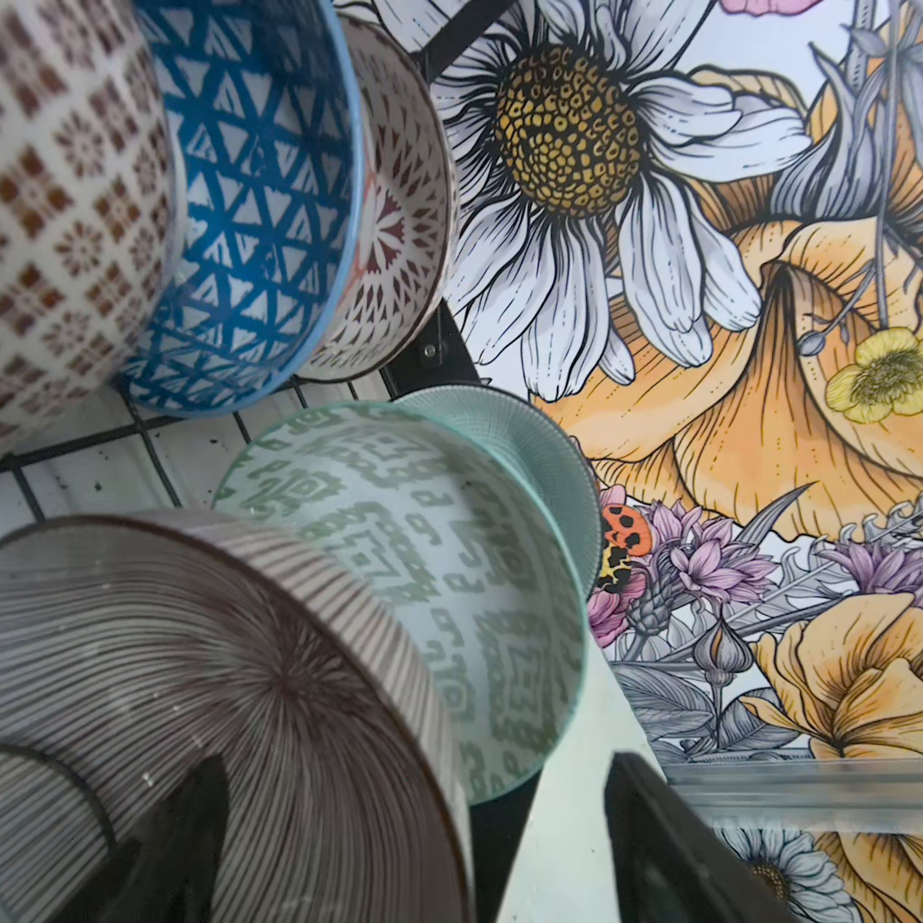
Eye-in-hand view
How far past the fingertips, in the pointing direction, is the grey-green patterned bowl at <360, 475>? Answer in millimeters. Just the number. 106
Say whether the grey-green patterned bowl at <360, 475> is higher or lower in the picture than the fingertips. higher
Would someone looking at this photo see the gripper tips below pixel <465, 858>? no
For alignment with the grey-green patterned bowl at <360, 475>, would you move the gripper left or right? left
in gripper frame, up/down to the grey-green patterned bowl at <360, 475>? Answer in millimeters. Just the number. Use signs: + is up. 8
